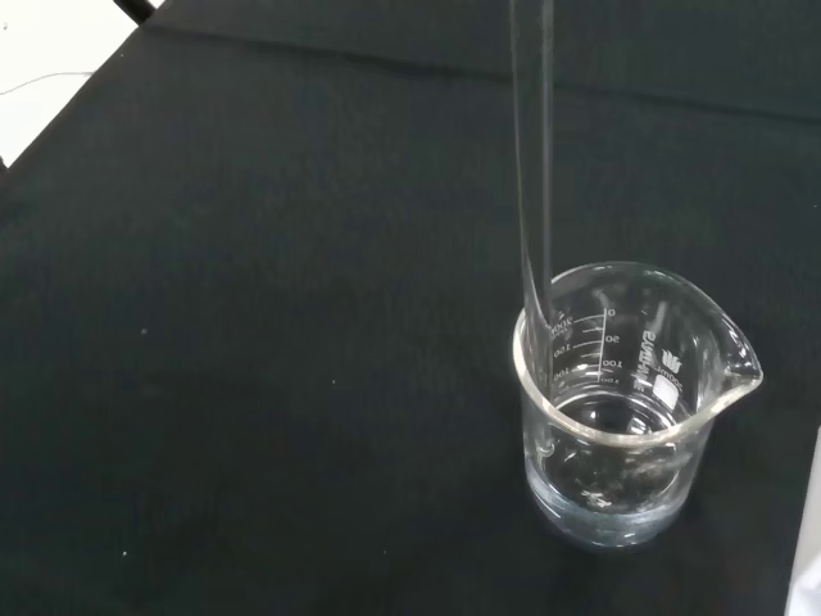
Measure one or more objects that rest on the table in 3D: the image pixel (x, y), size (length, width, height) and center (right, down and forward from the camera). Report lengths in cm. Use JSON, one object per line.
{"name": "clear glass beaker", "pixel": [624, 392], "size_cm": [6.6, 6.6, 9.6], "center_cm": [7.3, 4.1, 28.0]}

